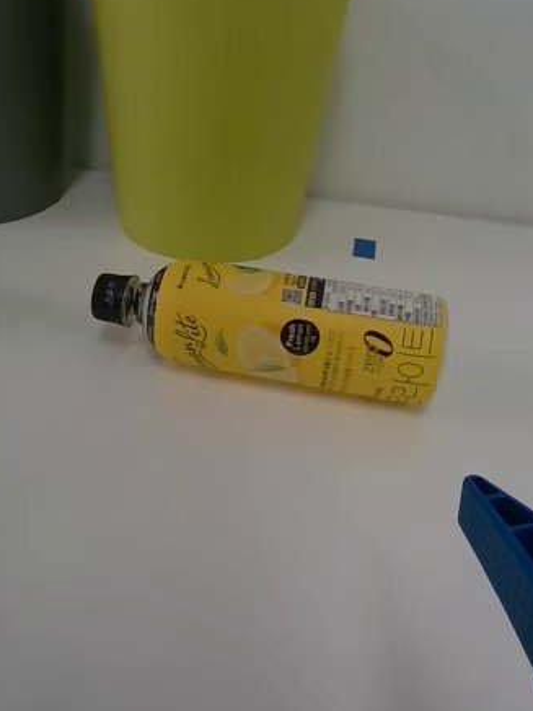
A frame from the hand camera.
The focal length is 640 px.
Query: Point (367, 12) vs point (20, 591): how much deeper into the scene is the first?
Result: 28.7 centimetres
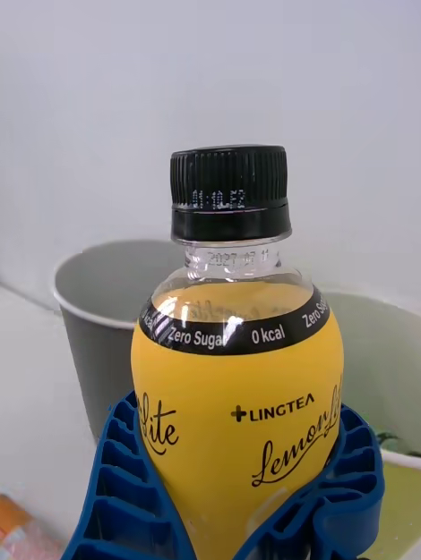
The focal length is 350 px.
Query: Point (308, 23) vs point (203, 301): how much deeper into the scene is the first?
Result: 18.1 centimetres
